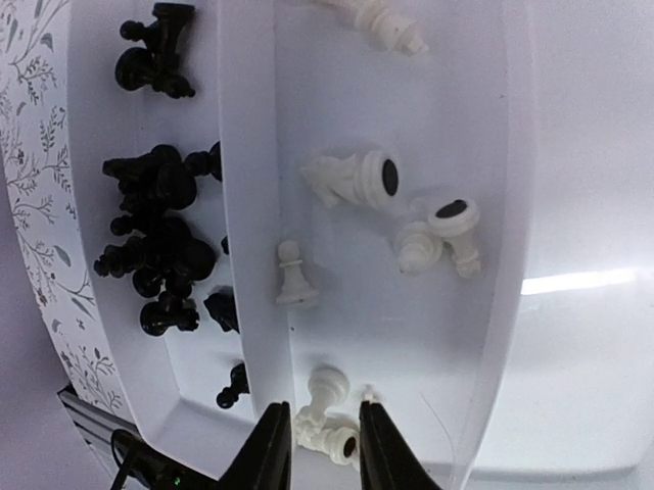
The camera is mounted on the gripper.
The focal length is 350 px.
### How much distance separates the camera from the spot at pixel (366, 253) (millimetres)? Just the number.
118

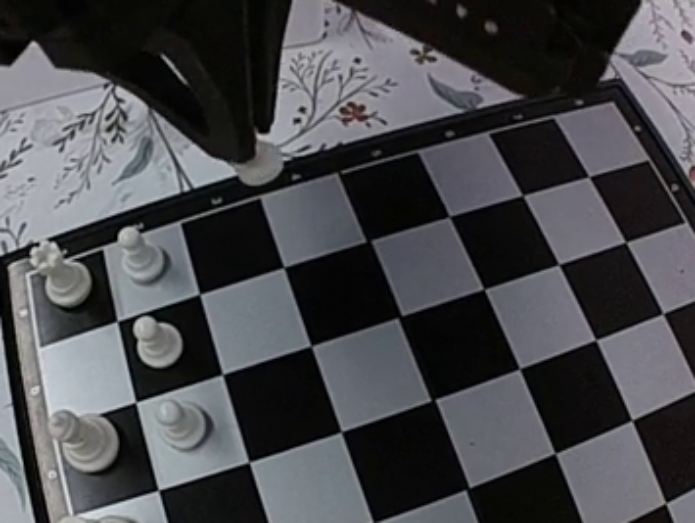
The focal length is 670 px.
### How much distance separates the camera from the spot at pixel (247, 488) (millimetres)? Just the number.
202

